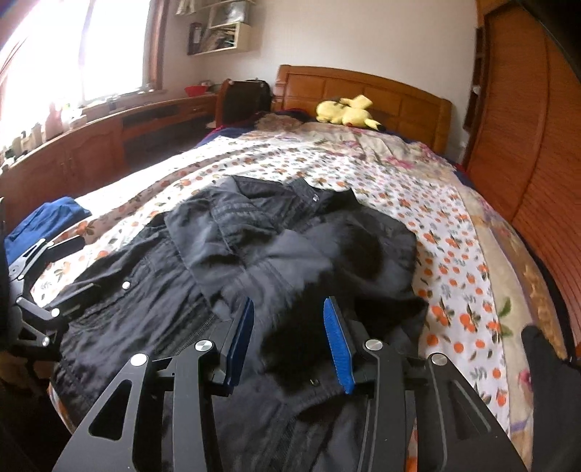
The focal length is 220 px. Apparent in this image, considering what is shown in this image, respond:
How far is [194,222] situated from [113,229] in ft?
0.712

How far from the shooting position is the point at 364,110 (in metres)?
1.347

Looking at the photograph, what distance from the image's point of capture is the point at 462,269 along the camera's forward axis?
385 mm

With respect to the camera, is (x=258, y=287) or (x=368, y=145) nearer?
(x=258, y=287)

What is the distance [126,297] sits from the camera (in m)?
0.265

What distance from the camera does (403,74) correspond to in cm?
122.7

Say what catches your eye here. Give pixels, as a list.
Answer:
- blue cloth [44, 222]
- dropped sleeve [327, 254]

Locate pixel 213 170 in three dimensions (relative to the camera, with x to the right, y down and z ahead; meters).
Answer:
(-0.248, -0.248, 0.660)

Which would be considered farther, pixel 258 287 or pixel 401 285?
pixel 401 285

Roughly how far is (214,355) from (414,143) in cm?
171.7

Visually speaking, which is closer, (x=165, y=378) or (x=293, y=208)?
(x=165, y=378)

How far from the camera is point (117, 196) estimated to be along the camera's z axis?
529 mm

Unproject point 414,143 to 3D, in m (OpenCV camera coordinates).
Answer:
(0.890, -0.742, 1.292)

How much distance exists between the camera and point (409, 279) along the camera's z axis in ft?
1.048

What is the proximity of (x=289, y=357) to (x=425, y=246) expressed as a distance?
417 mm

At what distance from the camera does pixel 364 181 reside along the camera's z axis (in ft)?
2.374

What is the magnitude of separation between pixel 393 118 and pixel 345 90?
0.444 m

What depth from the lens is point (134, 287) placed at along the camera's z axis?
28.1 cm
